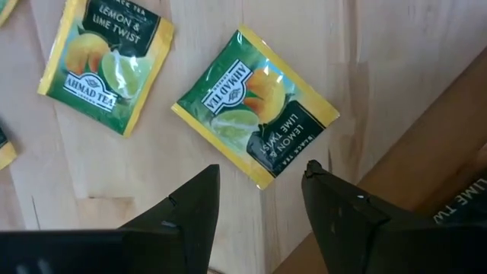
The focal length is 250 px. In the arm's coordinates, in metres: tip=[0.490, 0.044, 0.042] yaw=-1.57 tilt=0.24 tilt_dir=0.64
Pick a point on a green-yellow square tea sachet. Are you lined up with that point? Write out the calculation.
Green-yellow square tea sachet: pixel (251, 106)
Spot straight below the gripper: (269, 154)
Error right in the picture ≈ -0.011 m
Error up in the picture ≈ 0.029 m
Picture right, in the arm's axes = (cos(yaw), sin(yaw)) = (cos(-1.57), sin(-1.57)) = (0.001, -1.000)
Picture up, in the arm's axes = (-sin(yaw), cos(yaw)) = (1.000, 0.001)
Move = error right × picture right + error up × picture up = -0.011 × (0.001, -1.000) + 0.029 × (1.000, 0.001) = (0.029, 0.011) m
New position = tip + move = (0.490, 0.044) + (0.029, 0.011) = (0.519, 0.055) m
Distance to move = √(0.029² + 0.011²) = 0.031 m
Lined up (within 0.02 m)? 0.031 ≥ 0.02, so no
